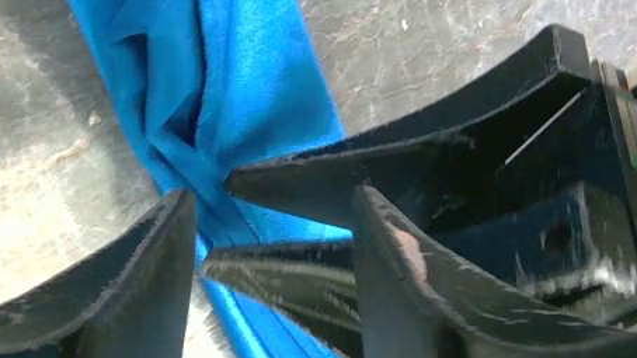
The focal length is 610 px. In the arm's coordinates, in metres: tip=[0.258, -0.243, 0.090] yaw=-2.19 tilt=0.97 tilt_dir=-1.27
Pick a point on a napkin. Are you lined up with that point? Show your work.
Napkin: at (194, 26)
Spot straight below the gripper: (114, 150)
Offset right in the image ~ 0.021 m
Offset up in the image ~ 0.042 m
Image right, in the arm's axes = (cos(yaw), sin(yaw)) = (cos(-2.19), sin(-2.19)) = (-0.580, -0.814)
Image up, in the arm's axes = (-sin(yaw), cos(yaw)) = (0.814, -0.580)
Move = offset right * image right + offset up * image up = 0.021 * (-0.580, -0.814) + 0.042 * (0.814, -0.580) = (0.022, -0.041) m
New position = tip + move = (0.258, -0.243) + (0.022, -0.041) = (0.280, -0.284) m
Length of the move = sqrt(0.022**2 + (-0.041)**2) = 0.047 m
Lined up (within 0.02 m)? 0.047 >= 0.02, so no
